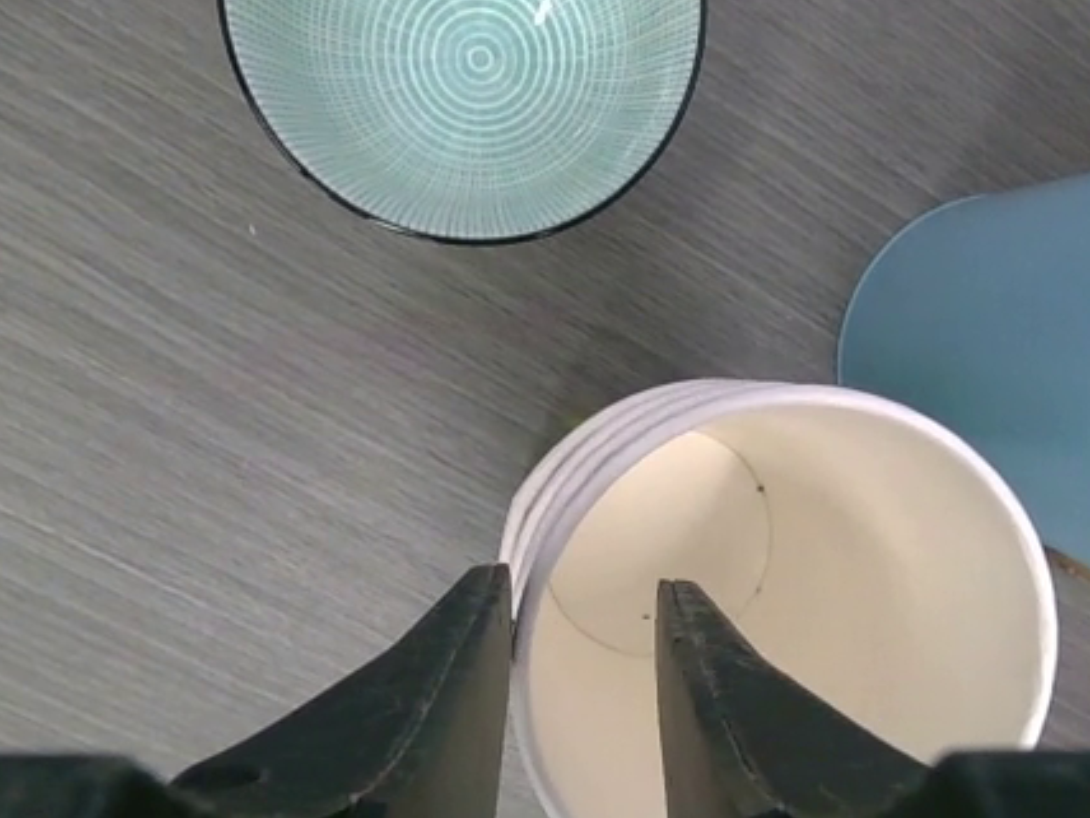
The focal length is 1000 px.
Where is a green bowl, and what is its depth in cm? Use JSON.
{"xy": [467, 42], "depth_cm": 27.1}
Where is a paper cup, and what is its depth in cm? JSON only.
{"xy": [856, 538], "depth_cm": 21.0}
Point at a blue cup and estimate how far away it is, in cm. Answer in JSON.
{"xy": [1047, 317], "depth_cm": 21.2}
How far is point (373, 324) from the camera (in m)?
0.292
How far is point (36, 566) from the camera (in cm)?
28.7
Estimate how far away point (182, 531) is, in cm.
29.2
